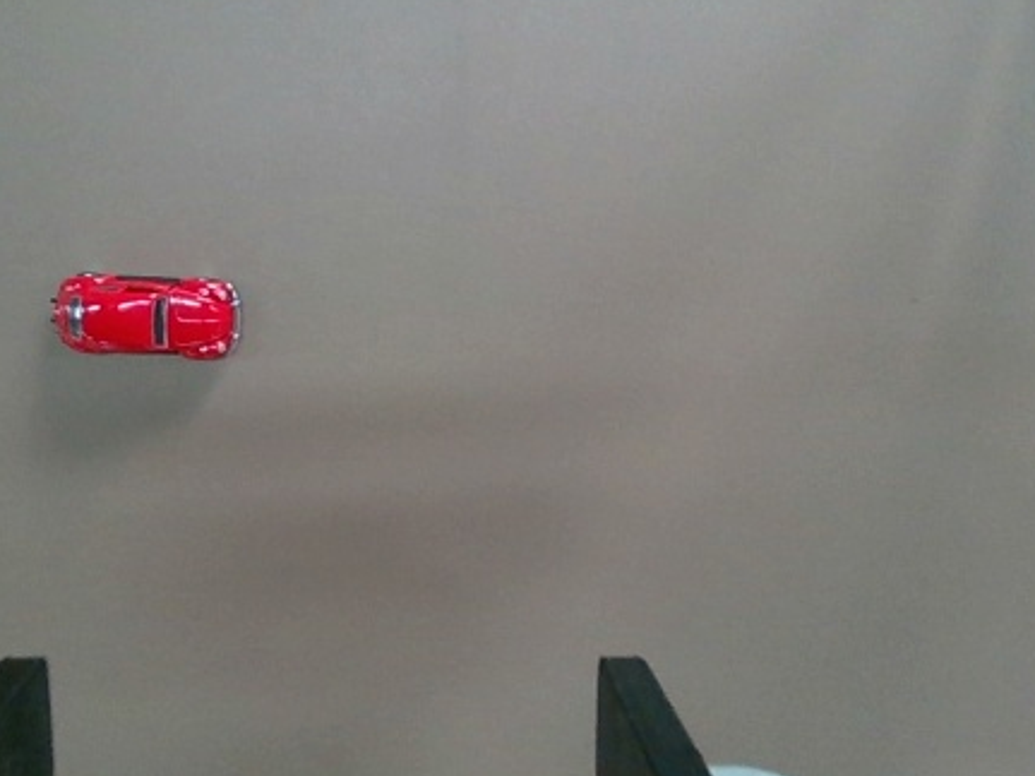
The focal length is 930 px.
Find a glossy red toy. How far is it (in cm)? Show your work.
Position in the image: (102, 313)
Edges: (54, 310), (238, 321)
Apparent size = √((238 − 54)² + (321 − 310)²) = 184 px
Real size ≈ 10.5 cm
Depth = focal length × real size ÷ apparent size = 930 × 10.5 ÷ 184 = 53.1 cm
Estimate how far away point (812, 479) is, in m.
0.57
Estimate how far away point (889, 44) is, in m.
0.53
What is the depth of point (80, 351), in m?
0.56
